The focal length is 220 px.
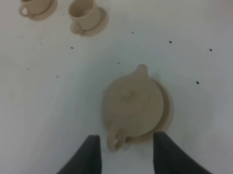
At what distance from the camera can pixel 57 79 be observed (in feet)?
1.34

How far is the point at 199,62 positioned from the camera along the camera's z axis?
1.153 ft

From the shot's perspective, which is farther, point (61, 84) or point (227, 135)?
point (61, 84)

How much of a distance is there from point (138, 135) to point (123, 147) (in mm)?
36

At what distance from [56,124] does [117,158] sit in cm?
12.2

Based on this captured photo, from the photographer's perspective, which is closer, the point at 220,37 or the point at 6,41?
the point at 220,37

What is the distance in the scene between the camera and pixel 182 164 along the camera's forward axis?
0.272 ft

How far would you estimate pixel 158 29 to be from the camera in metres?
0.40

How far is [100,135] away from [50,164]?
92 mm

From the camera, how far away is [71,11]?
41.2 cm

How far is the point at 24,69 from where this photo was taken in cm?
43.9

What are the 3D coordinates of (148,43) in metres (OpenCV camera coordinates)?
(0.058, -0.080, 0.392)

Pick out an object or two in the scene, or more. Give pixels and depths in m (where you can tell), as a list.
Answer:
- teapot [133, 103]
- saucer [167, 108]: 0.330 m

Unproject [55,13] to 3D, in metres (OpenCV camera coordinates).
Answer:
(-0.133, -0.167, 0.493)

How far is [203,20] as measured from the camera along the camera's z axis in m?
0.38

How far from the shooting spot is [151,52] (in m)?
0.39

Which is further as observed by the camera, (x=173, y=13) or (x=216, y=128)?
(x=173, y=13)

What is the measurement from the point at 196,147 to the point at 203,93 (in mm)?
80
